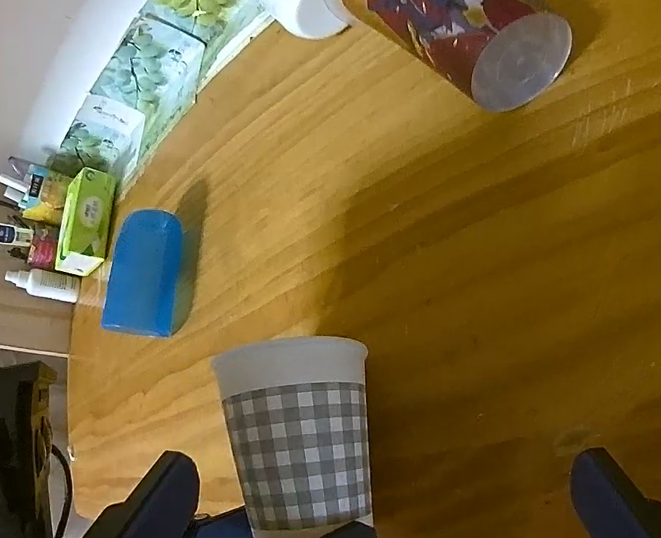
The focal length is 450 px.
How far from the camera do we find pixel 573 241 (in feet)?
0.52

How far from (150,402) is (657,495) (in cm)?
38.4

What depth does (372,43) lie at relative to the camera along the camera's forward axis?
27.3 cm

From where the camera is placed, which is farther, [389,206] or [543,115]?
[389,206]

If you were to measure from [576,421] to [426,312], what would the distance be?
8.2 centimetres

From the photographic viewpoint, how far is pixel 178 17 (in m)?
0.46

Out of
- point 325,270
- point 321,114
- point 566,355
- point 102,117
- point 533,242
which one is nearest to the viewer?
point 566,355

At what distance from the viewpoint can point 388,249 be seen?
0.725 ft

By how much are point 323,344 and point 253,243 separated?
0.509 feet

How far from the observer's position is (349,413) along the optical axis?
6.56 inches

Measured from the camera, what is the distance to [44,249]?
1.990ft

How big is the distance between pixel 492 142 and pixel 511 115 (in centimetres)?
1.6

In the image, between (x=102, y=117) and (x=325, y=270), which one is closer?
(x=325, y=270)

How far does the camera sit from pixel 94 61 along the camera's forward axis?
48.5 cm

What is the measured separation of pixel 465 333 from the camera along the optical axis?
0.18m

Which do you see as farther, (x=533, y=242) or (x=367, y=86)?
(x=367, y=86)

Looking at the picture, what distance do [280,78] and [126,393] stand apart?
33.4cm

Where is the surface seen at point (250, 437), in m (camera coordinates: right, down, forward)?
(-0.031, 0.063, 0.161)

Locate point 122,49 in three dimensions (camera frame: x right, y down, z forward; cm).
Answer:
(-26.6, -28.0, 47.4)

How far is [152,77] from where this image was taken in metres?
0.53

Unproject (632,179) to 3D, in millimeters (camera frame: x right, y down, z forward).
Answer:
(115, -39, 144)

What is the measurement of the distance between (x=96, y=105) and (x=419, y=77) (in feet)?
1.70

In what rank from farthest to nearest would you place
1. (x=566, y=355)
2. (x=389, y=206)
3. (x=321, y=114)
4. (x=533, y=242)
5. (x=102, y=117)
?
(x=102, y=117) → (x=321, y=114) → (x=389, y=206) → (x=533, y=242) → (x=566, y=355)
